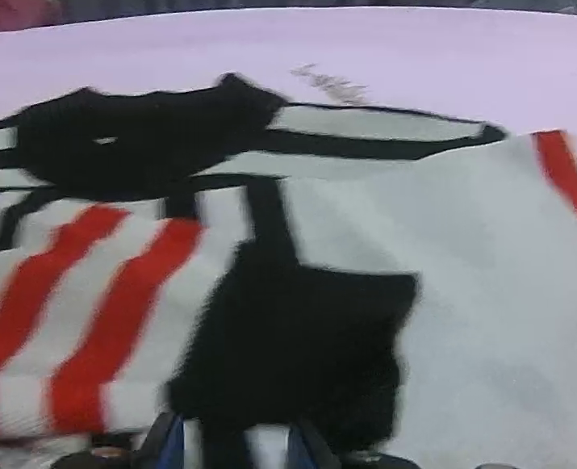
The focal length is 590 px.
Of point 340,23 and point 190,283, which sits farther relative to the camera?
point 340,23

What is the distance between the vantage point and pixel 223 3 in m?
1.48

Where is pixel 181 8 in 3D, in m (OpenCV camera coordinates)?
(-0.272, -0.602, 1.494)

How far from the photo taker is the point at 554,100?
14.21 inches

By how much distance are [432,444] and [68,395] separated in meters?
0.12

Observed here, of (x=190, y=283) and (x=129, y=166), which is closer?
(x=190, y=283)

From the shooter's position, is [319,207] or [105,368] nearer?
[105,368]

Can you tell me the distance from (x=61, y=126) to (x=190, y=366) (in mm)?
210

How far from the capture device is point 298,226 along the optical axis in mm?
260

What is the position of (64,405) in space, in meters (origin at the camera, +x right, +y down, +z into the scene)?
(-0.073, 0.056, 0.182)

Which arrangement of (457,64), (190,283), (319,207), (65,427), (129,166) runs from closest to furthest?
(65,427), (190,283), (319,207), (129,166), (457,64)

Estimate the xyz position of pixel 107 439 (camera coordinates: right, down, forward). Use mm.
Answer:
(-59, 67, 182)

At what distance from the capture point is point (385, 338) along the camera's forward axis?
20.9cm

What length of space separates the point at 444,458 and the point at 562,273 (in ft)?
0.33

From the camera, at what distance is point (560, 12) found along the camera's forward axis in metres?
1.27

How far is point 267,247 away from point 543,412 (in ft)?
0.42

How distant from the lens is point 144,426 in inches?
7.14

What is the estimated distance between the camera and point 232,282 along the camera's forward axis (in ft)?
0.75

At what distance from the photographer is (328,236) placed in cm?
25.5

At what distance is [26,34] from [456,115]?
389 mm

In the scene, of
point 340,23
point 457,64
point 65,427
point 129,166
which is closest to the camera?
point 65,427

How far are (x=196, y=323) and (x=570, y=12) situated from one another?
4.534 feet

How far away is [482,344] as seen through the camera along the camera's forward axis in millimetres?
208
